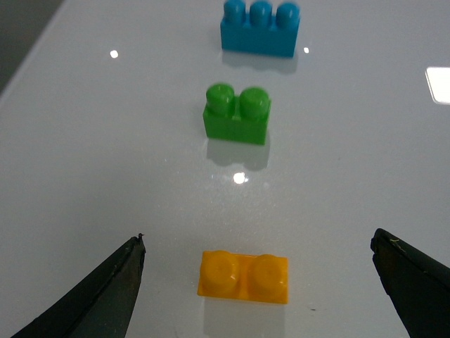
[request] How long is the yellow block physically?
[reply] about 0.059 meters
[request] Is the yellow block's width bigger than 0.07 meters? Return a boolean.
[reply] false
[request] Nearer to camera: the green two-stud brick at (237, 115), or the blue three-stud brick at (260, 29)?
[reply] the green two-stud brick
